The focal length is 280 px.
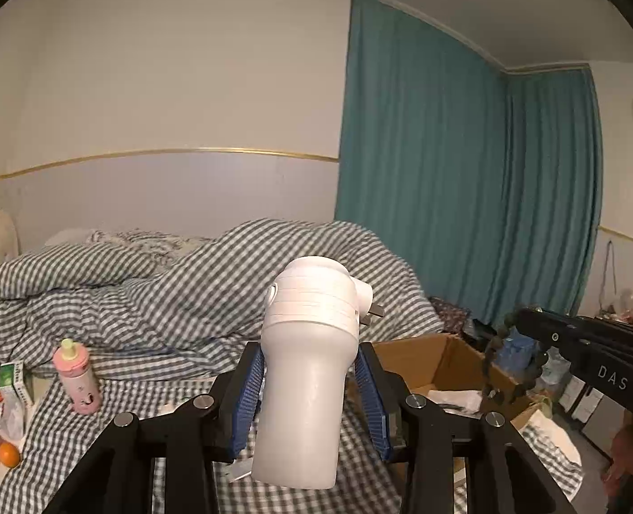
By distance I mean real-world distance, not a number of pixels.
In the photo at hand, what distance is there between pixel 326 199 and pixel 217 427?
4.773 ft

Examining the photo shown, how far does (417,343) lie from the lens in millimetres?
509

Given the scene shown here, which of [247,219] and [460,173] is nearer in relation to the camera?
[247,219]

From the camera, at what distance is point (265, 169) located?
1329 millimetres

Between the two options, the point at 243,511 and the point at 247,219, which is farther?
the point at 247,219

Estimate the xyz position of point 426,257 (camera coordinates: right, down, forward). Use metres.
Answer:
(0.798, -0.008, 1.895)

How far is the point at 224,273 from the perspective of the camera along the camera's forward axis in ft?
1.76

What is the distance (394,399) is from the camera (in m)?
0.07

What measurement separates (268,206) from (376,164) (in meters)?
0.69

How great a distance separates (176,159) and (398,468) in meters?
1.43

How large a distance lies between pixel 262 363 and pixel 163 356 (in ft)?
1.79

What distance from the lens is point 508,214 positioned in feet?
6.28

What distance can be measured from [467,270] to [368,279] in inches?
69.78

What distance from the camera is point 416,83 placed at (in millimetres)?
1487

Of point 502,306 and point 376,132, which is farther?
point 502,306

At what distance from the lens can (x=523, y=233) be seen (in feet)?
6.01

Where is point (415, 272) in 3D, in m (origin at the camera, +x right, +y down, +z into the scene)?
(0.720, 0.107, 1.909)

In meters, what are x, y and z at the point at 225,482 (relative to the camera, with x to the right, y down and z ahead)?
(-0.139, 0.343, 0.301)

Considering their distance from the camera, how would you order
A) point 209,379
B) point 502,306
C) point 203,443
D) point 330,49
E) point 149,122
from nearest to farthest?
1. point 203,443
2. point 209,379
3. point 149,122
4. point 330,49
5. point 502,306

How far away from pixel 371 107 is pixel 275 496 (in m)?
1.74

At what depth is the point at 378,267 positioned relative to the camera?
0.72m

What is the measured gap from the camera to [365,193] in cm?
158.6

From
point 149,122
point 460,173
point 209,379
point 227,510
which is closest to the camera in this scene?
point 227,510
